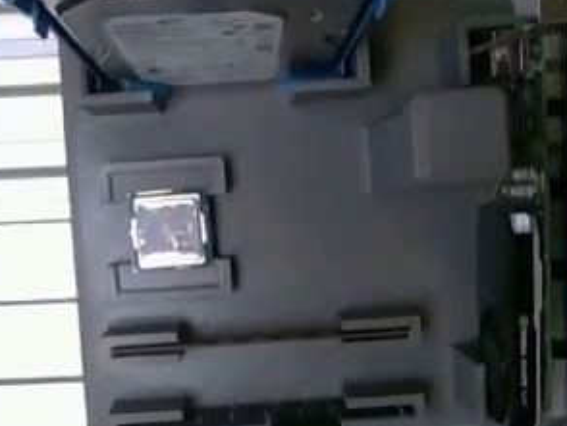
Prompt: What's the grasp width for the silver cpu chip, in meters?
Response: The real-world width of the silver cpu chip is close to 0.034 m.

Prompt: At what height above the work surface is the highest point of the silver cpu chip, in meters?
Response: The top of the silver cpu chip is 0.020 m above the work surface.

